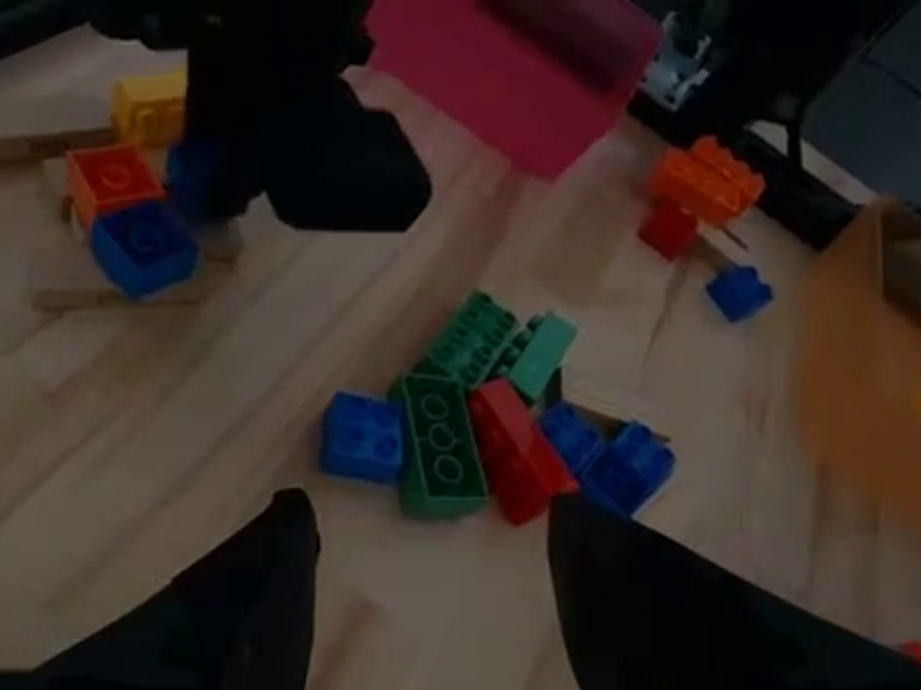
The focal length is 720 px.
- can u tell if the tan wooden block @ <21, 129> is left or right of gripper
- Left
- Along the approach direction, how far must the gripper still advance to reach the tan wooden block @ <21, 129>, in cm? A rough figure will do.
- 26 cm
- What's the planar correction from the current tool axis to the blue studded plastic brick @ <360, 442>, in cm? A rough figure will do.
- 2 cm left and 6 cm down
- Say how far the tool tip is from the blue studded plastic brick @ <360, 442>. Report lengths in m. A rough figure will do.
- 0.20 m
